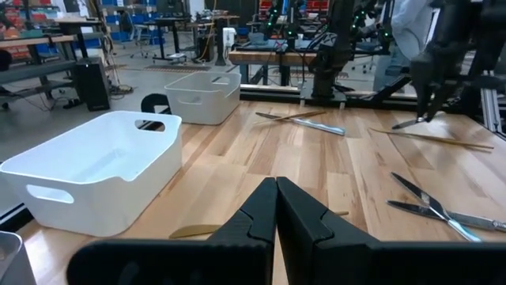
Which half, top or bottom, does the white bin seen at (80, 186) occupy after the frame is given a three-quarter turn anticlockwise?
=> top
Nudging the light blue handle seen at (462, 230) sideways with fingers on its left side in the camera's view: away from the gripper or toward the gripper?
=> away from the gripper
